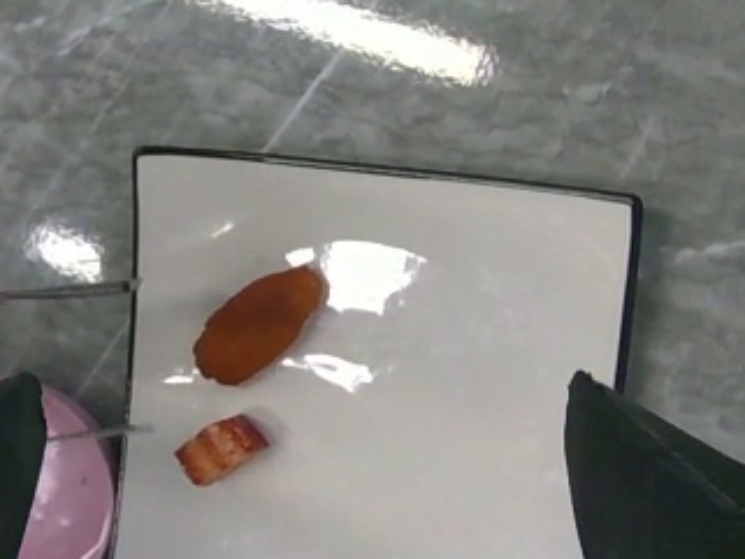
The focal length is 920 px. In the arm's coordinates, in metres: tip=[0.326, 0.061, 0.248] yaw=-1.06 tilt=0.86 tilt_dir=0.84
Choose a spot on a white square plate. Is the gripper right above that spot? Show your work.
White square plate: pixel (393, 543)
Where the gripper would land: (520, 291)
Error right in the picture ≈ -0.052 m
Error up in the picture ≈ -0.109 m
Picture right, in the arm's axes = (cos(yaw), sin(yaw)) = (cos(-1.06), sin(-1.06)) = (0.489, -0.872)
Picture up, in the arm's axes = (-sin(yaw), cos(yaw)) = (0.872, 0.489)
Move = error right * picture right + error up * picture up = -0.052 * (0.489, -0.872) + (-0.109) * (0.872, 0.489) = (-0.120, -0.008) m
Goal = tip + move = (0.326, 0.061) + (-0.120, -0.008) = (0.206, 0.053) m
Length of the move = sqrt((-0.120)^2 + (-0.008)^2) = 0.120 m
Lined up (within 0.02 m)? 0.120 >= 0.02, so no
